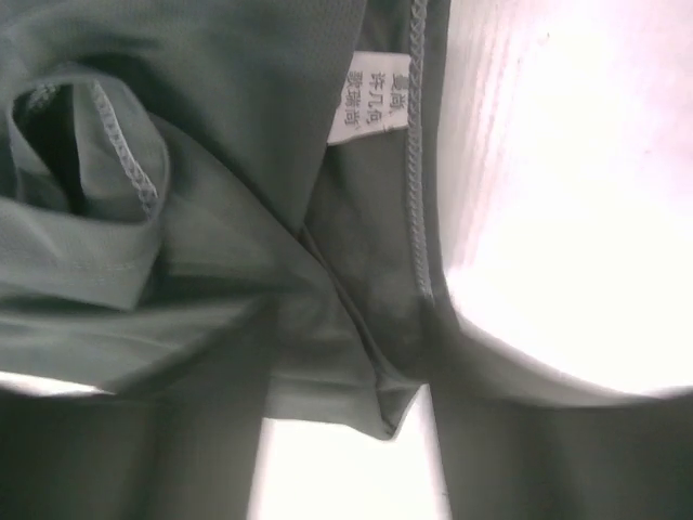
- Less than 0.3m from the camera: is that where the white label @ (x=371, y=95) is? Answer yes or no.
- yes
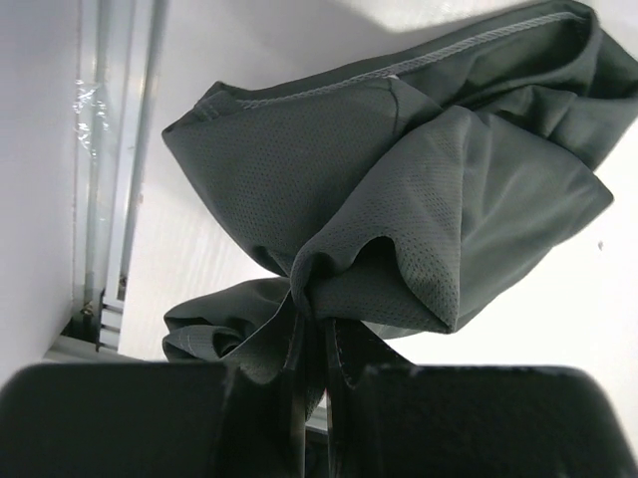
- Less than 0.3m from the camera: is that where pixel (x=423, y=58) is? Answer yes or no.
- yes
